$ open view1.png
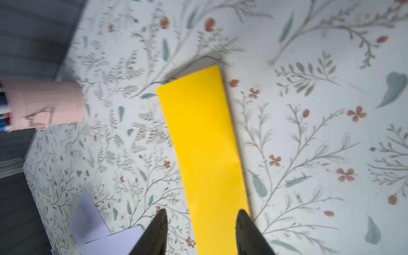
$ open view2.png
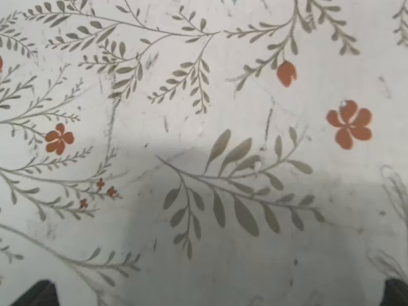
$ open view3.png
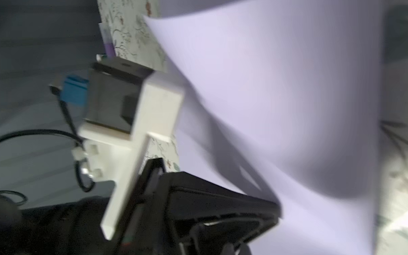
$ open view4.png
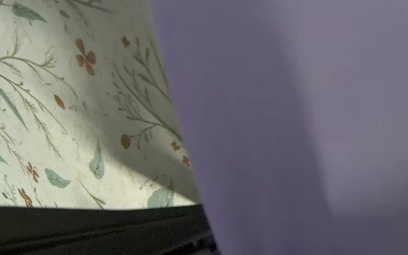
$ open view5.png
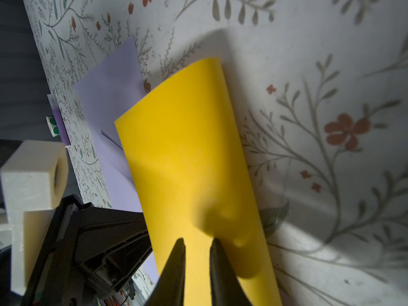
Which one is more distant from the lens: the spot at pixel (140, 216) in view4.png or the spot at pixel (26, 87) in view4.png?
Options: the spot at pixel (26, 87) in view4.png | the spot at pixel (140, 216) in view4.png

the spot at pixel (26, 87) in view4.png

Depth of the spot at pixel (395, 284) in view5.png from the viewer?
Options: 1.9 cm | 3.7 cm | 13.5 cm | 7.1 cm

7.1 cm

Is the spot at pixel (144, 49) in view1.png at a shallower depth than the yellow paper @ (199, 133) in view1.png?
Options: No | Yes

No

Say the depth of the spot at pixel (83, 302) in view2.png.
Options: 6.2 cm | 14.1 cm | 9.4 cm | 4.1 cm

14.1 cm

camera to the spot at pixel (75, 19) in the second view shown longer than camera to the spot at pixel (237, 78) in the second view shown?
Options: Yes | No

Yes

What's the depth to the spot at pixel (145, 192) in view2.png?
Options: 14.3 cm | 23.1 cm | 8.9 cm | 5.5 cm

14.3 cm

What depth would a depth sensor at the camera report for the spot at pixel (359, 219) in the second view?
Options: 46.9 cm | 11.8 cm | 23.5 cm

11.8 cm

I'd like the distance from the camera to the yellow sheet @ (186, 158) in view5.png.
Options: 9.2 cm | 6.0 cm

9.2 cm

